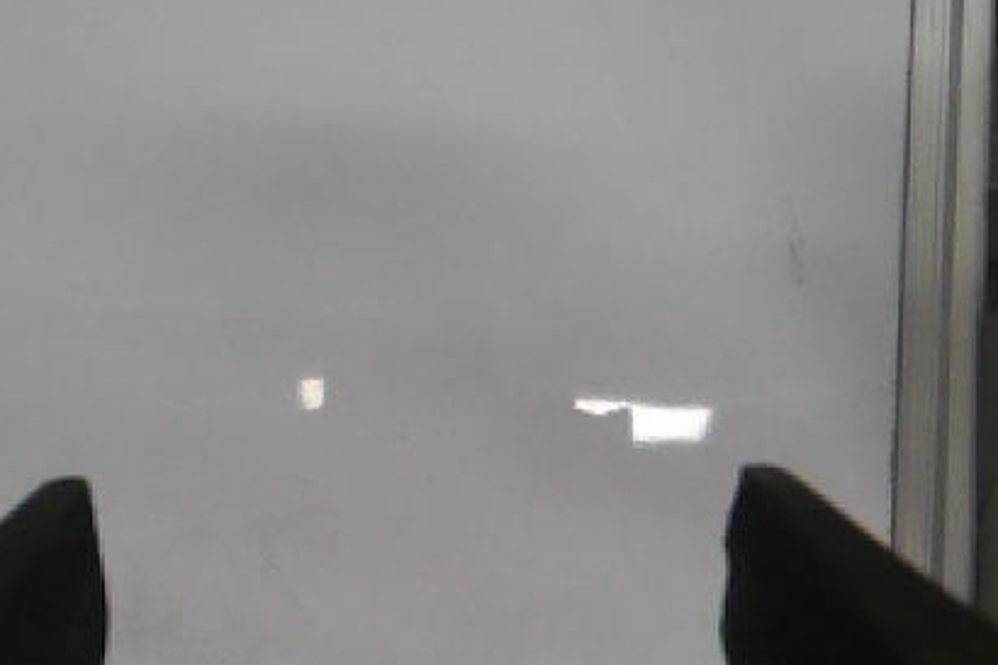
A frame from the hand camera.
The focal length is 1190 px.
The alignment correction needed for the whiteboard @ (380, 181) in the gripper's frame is 0.9 centimeters to the left and 2.4 centimeters down.
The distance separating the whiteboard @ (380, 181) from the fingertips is 19.5 centimeters.
